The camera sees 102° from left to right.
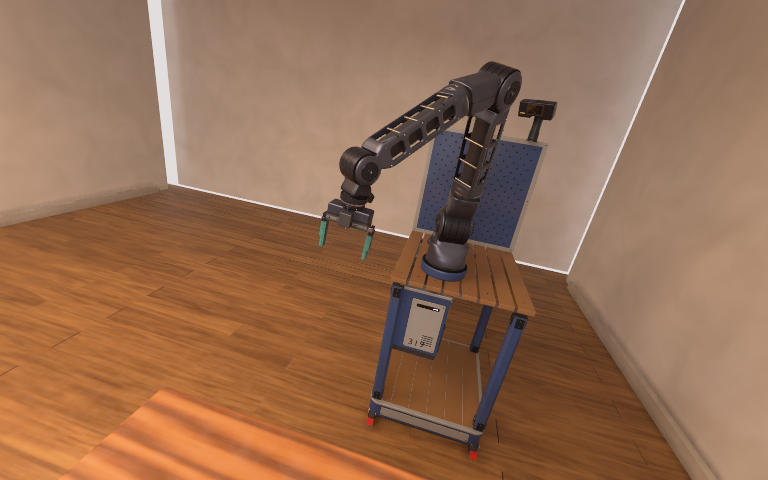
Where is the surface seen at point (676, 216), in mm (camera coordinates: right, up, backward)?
(1983, 159, -2112)

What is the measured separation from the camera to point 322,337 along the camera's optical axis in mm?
2078

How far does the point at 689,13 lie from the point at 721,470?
3.16 meters

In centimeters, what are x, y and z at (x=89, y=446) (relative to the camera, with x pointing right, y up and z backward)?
(-120.7, -84.6, -127.6)

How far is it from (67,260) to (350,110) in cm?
298.2

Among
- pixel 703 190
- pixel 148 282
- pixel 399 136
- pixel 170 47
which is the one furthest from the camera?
pixel 170 47

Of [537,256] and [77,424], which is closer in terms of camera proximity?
[77,424]

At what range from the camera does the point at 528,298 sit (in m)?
1.25

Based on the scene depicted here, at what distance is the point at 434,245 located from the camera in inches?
50.30

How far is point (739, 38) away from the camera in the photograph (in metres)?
1.93

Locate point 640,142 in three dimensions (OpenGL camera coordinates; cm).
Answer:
(224.2, 85.2, -272.3)

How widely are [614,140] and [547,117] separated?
2545 millimetres

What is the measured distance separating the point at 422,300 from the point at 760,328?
1.60 metres

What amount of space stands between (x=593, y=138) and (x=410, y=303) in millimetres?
3152

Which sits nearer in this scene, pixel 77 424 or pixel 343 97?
pixel 77 424

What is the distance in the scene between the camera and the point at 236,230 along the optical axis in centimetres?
343.5

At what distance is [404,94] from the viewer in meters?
3.53

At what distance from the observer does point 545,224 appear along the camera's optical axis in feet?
12.01

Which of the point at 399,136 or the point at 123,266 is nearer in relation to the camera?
the point at 399,136

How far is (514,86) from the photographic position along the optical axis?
87.2 cm

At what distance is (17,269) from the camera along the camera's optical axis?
224.6cm

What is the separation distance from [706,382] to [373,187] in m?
3.29

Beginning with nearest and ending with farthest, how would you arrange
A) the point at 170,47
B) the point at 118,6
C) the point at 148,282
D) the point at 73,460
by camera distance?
1. the point at 73,460
2. the point at 148,282
3. the point at 118,6
4. the point at 170,47
